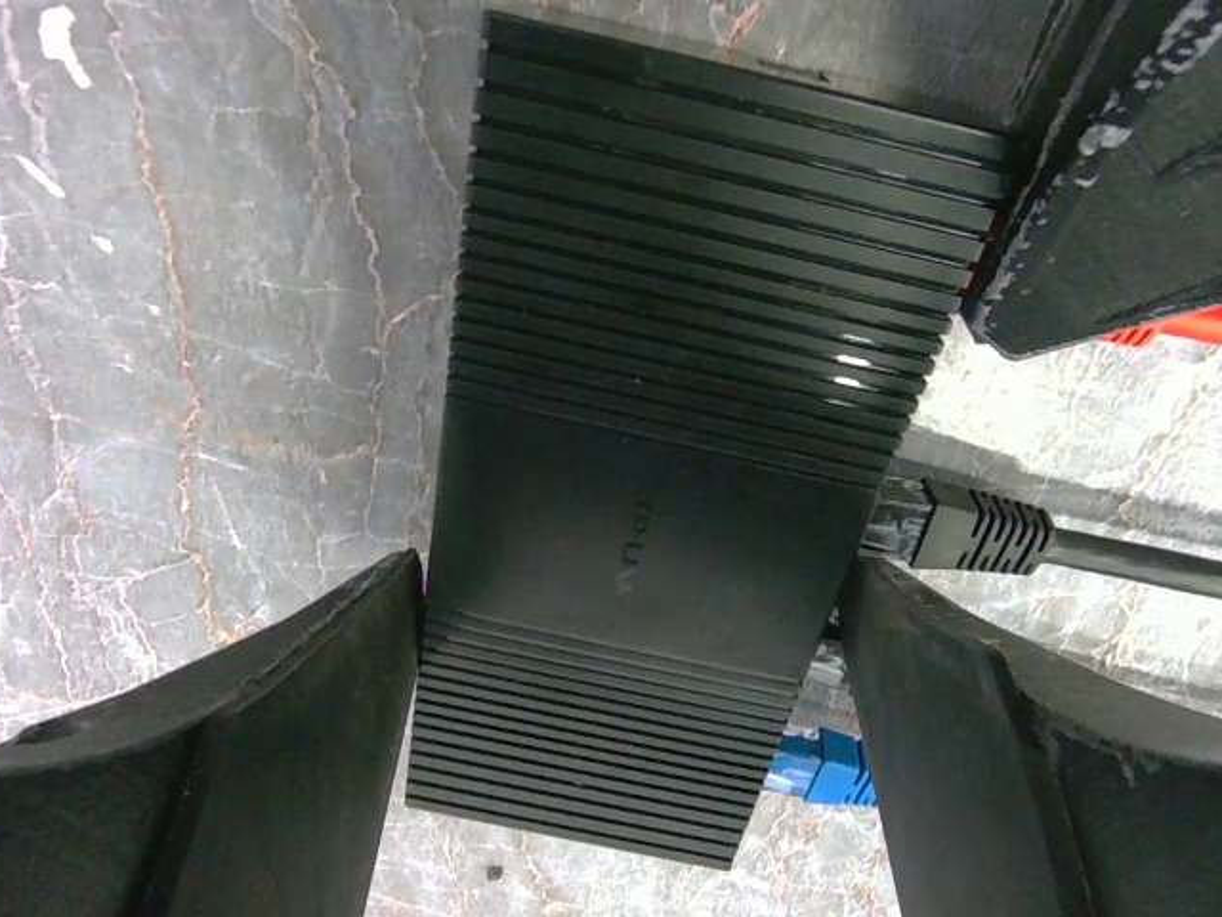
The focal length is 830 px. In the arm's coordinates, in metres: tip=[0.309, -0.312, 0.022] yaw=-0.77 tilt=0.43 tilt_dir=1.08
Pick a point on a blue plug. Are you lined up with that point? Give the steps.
Blue plug: pixel (814, 765)
Going straight down, the gripper lands at: (632, 563)
Gap right in the image ≈ 0.035 m
Gap up in the image ≈ -0.039 m
Image right, in the arm's axes = (cos(yaw), sin(yaw)) = (cos(-0.77), sin(-0.77)) = (0.718, -0.696)
Image up, in the arm's axes = (-sin(yaw), cos(yaw)) = (0.696, 0.718)
Move = gap right * image right + gap up * image up = 0.035 * (0.718, -0.696) + (-0.039) * (0.696, 0.718) = (-0.002, -0.052) m
Target = tip + move = (0.309, -0.312) + (-0.002, -0.052) = (0.307, -0.364) m
Distance to move = sqrt((-0.002)^2 + (-0.052)^2) = 0.052 m
Lined up (within 0.02 m)? 0.052 >= 0.02, so no
